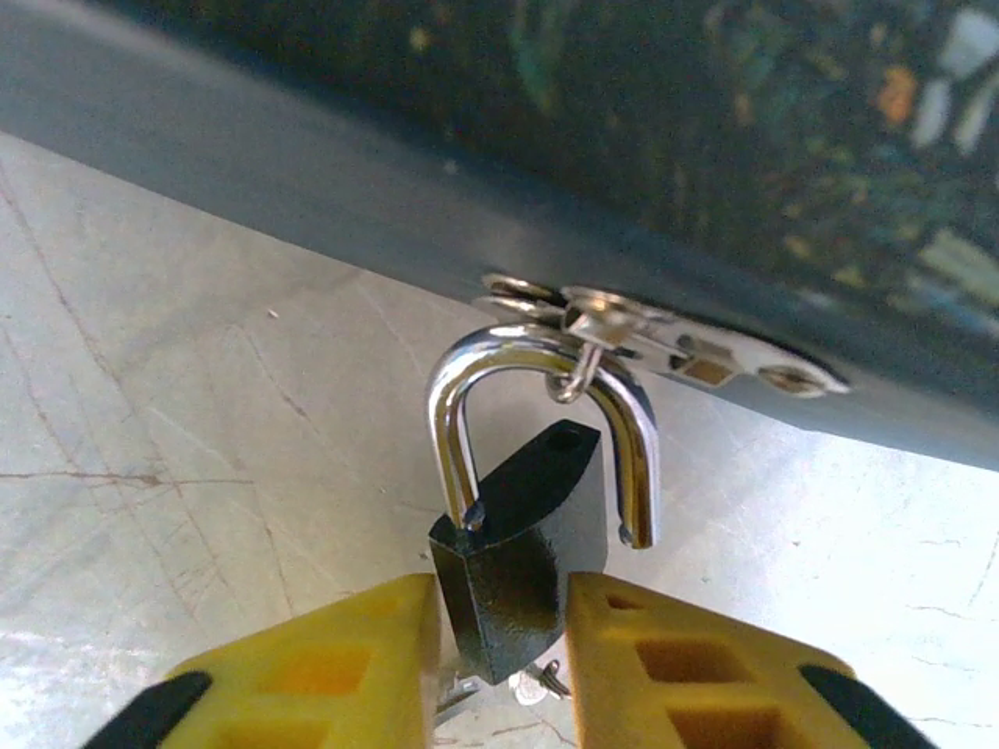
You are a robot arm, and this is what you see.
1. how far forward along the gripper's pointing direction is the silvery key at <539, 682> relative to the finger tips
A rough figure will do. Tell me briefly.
The silvery key at <539, 682>: 10 millimeters.
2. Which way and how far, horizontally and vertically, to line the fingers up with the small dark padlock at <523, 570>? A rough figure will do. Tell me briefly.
3 millimeters right and 11 millimeters up should do it.
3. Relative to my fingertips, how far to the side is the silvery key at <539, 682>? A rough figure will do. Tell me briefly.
Looks like 7 millimeters right.
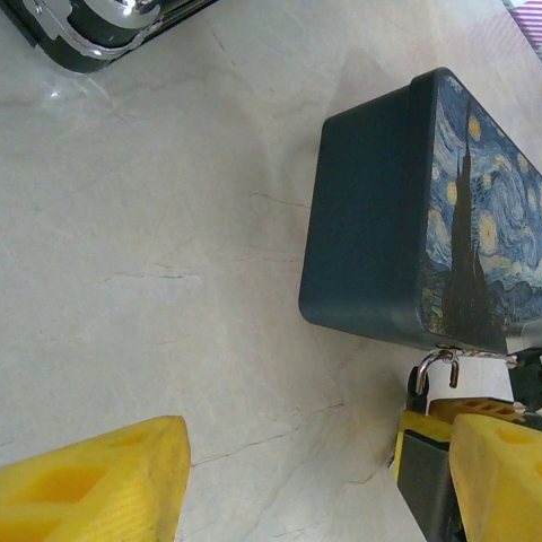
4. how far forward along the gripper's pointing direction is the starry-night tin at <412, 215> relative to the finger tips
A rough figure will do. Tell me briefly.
The starry-night tin: 117 millimeters.
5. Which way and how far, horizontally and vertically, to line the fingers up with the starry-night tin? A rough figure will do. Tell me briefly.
42 millimeters right and 10 millimeters up should do it.
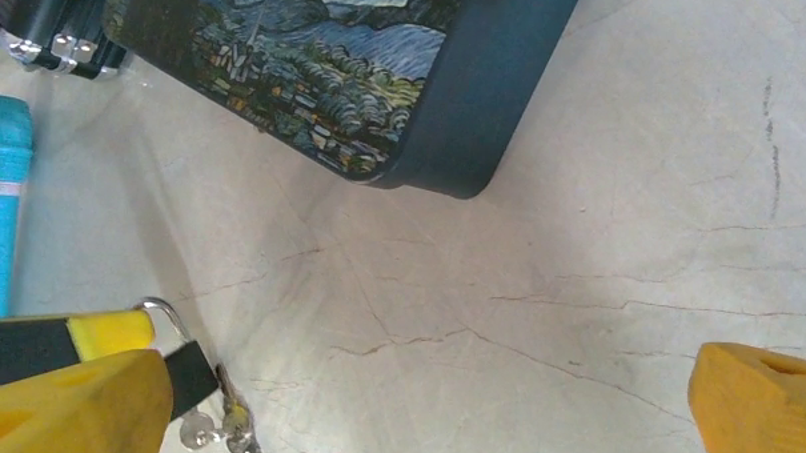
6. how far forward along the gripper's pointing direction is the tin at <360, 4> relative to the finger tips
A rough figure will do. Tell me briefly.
The tin at <360, 4>: 97 millimeters.
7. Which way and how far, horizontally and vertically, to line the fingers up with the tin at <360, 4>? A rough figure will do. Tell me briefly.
20 millimeters left and 50 millimeters up should do it.
